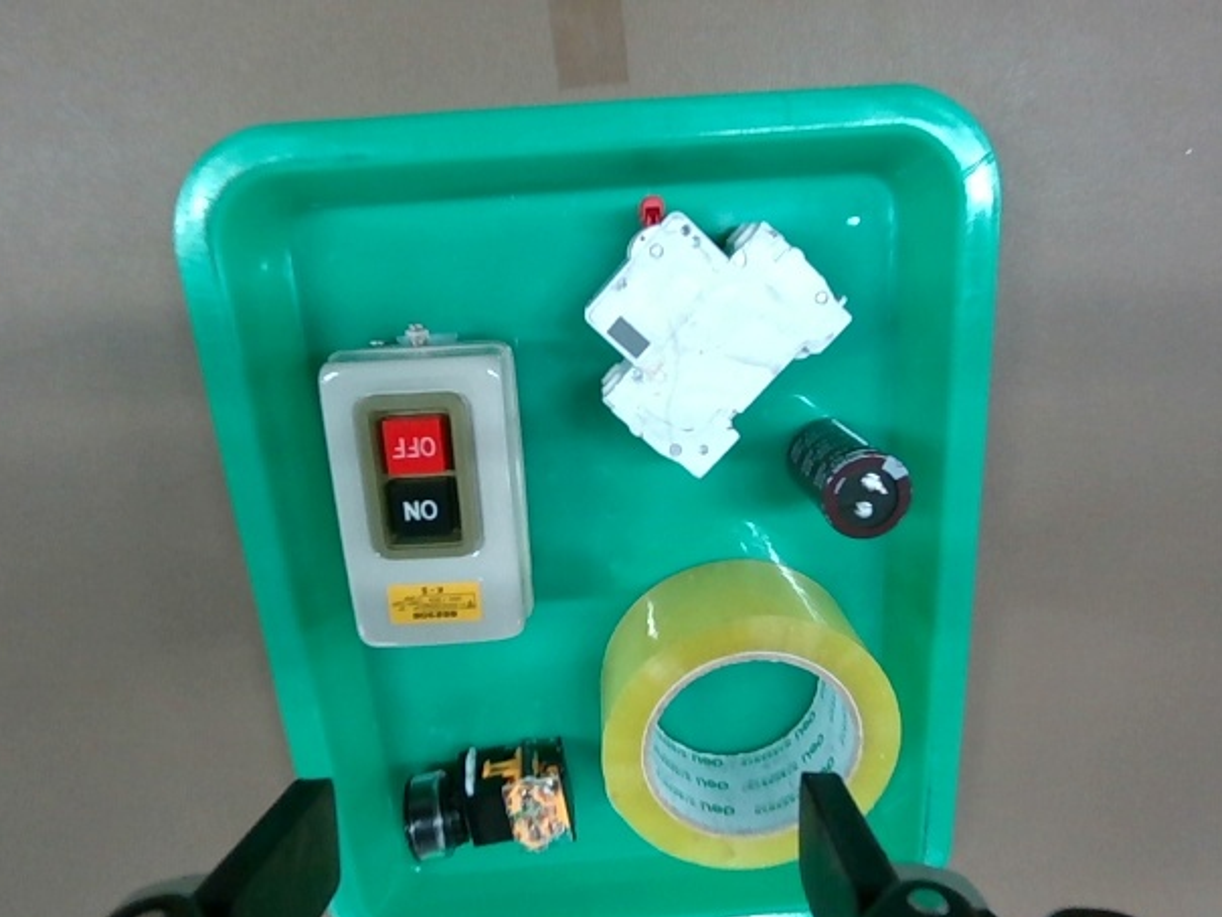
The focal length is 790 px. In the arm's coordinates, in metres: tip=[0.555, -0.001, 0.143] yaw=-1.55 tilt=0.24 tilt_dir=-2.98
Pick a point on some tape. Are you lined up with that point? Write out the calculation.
Tape: pixel (753, 713)
Where the gripper would land: (580, 530)
Error right in the picture ≈ 0.071 m
Error up in the picture ≈ -0.088 m
Picture right, in the arm's axes = (cos(yaw), sin(yaw)) = (cos(-1.55), sin(-1.55)) = (0.021, -1.000)
Picture up, in the arm's axes = (-sin(yaw), cos(yaw)) = (1.000, 0.021)
Move = error right × picture right + error up × picture up = 0.071 × (0.021, -1.000) + (-0.088) × (1.000, 0.021) = (-0.087, -0.073) m
Target = tip + move = (0.555, -0.001) + (-0.087, -0.073) = (0.468, -0.074) m
Distance to move = √((-0.087)² + (-0.073)²) = 0.114 m
Lined up (within 0.02 m)? 0.114 ≥ 0.02, so no
